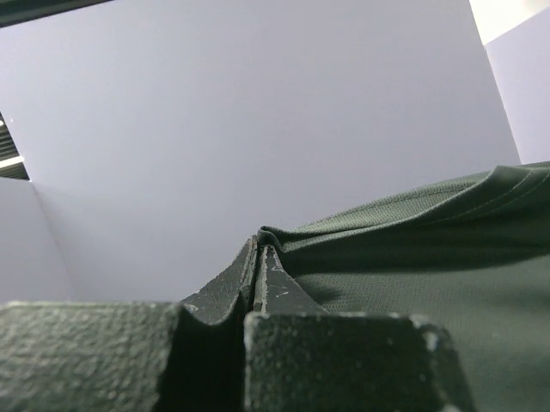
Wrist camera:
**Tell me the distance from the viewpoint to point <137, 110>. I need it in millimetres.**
Approx. 858 millimetres.

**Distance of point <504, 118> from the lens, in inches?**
Approx. 36.6 inches.

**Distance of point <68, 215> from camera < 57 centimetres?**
Nope.

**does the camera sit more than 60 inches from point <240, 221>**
Nope.

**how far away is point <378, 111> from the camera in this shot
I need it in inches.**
Approx. 35.0 inches.

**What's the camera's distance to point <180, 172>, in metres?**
Approx. 0.872 metres.

